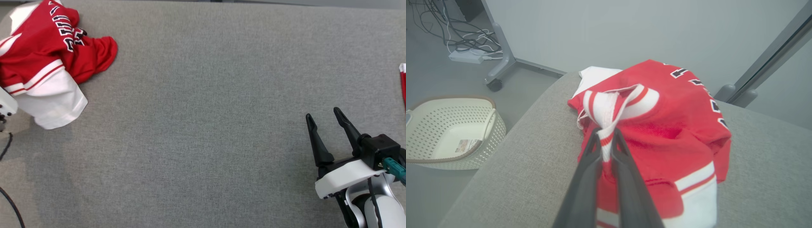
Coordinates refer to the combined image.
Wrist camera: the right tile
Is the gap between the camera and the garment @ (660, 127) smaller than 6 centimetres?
no
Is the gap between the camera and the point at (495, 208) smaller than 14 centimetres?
no
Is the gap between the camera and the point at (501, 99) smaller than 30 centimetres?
no
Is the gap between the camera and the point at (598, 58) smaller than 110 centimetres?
yes
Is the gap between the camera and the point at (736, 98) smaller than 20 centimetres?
no
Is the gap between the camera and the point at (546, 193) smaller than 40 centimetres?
yes
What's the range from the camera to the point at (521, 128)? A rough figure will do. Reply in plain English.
The distance from the camera to the point at (521, 128) comes out to 24 centimetres.
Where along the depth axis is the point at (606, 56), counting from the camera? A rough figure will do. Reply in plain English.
The camera sees the point at (606, 56) at a depth of 60 centimetres.
